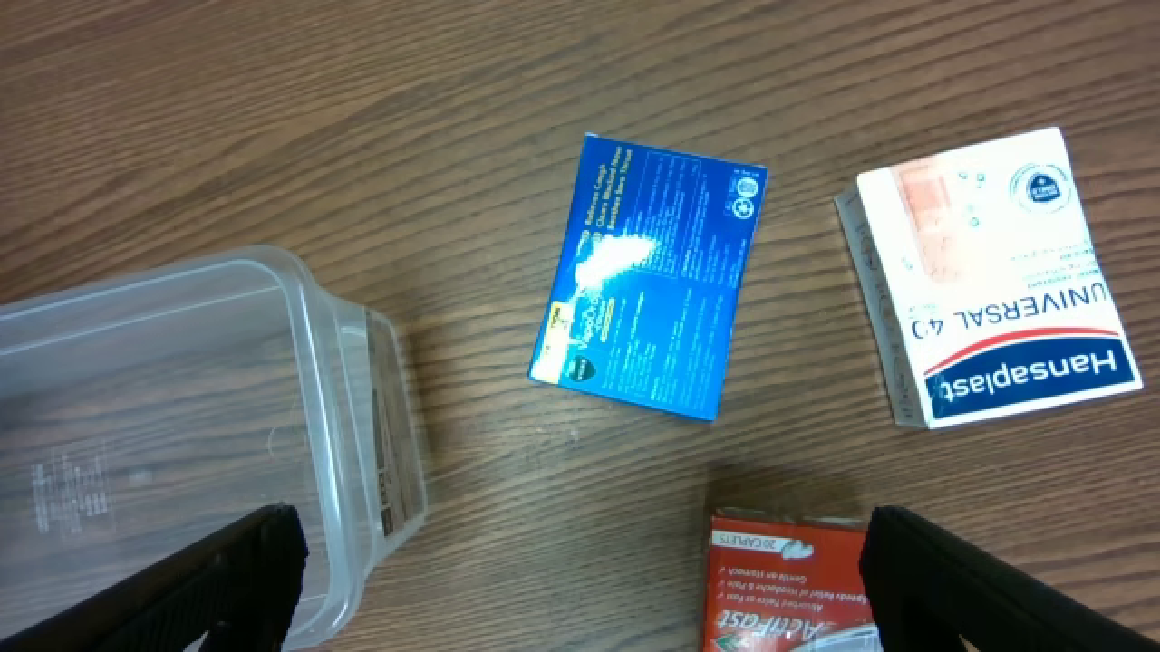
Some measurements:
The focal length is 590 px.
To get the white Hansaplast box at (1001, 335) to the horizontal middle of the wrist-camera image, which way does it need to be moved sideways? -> left
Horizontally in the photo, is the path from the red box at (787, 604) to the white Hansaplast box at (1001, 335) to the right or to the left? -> right
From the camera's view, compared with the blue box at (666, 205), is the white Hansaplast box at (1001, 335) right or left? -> right
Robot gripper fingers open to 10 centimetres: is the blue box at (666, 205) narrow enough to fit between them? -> Yep.
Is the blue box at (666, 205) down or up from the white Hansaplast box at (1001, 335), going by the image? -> up
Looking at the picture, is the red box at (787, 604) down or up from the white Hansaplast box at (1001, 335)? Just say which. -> down
